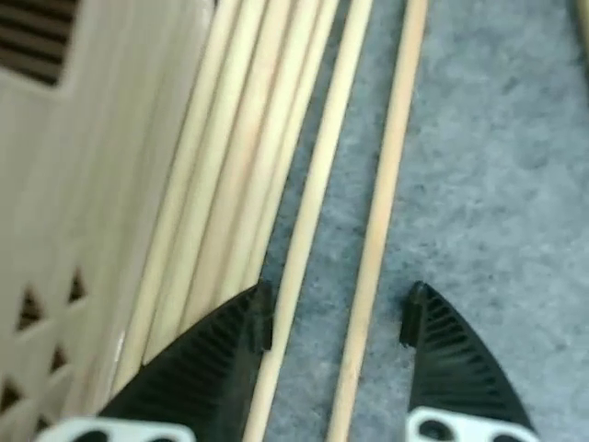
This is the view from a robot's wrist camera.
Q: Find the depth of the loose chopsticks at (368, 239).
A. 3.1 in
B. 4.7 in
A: B. 4.7 in
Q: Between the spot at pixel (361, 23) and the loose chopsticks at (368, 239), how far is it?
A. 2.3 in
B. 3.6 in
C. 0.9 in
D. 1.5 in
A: A. 2.3 in
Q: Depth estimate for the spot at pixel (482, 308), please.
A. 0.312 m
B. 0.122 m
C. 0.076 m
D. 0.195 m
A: B. 0.122 m
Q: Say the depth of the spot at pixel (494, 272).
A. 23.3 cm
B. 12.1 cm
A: B. 12.1 cm
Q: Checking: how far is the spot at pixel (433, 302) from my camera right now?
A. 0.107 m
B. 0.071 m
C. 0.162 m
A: A. 0.107 m
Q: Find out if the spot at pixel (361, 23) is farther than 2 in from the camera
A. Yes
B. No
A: A. Yes
